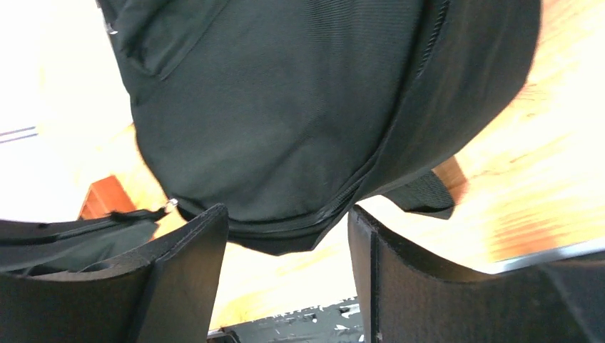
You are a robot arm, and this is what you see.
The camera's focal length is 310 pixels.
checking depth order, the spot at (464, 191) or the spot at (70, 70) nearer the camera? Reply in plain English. Should be the spot at (464, 191).
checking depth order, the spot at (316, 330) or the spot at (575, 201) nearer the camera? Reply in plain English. Should be the spot at (575, 201).
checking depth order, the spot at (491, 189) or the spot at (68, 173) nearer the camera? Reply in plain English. Should be the spot at (491, 189).
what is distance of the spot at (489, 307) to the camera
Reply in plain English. It's roughly 4.3 cm from the lens.
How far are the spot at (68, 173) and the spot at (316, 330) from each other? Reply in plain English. Close to 81.1 cm.
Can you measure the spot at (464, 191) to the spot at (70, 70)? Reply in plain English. It comes to 71.0 cm.
